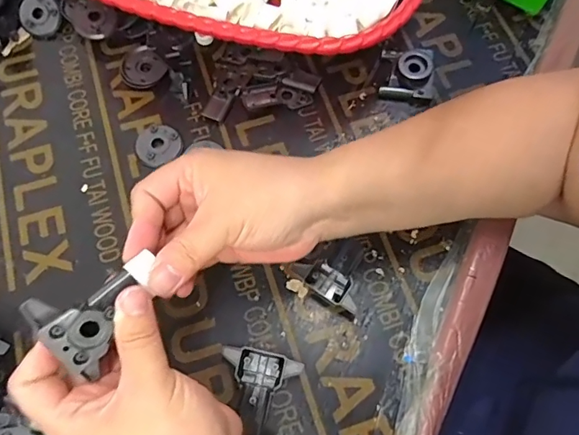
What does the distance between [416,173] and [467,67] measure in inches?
8.16

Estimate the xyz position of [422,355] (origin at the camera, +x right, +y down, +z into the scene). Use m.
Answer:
(0.100, 0.104, 0.356)

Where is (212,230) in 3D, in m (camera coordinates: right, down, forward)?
(-0.044, 0.007, 0.270)

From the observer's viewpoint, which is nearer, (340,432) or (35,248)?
(340,432)

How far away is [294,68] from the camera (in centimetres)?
44.0

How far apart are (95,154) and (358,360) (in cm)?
28.4

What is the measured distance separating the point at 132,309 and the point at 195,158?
0.096 metres

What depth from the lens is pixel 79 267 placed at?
15.04 inches

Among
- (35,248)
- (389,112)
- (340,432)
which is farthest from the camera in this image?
(389,112)

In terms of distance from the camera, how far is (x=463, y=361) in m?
0.354

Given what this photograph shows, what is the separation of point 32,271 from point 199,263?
0.620ft

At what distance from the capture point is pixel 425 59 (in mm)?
430

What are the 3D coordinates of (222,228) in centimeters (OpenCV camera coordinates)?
(-3.8, 0.7, 27.1)

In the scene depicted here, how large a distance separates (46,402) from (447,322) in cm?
27.3

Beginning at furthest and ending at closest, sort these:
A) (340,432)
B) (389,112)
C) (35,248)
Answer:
1. (389,112)
2. (35,248)
3. (340,432)

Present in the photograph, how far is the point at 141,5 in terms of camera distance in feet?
1.201

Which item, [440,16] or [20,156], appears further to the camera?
[440,16]

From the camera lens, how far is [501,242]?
37.9 centimetres

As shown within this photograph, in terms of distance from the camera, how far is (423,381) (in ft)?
1.149

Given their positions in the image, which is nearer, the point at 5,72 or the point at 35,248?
the point at 35,248

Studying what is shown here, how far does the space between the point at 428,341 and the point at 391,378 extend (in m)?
0.040

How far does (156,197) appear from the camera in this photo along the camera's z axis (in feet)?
0.938

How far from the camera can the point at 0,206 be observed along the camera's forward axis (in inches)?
15.69
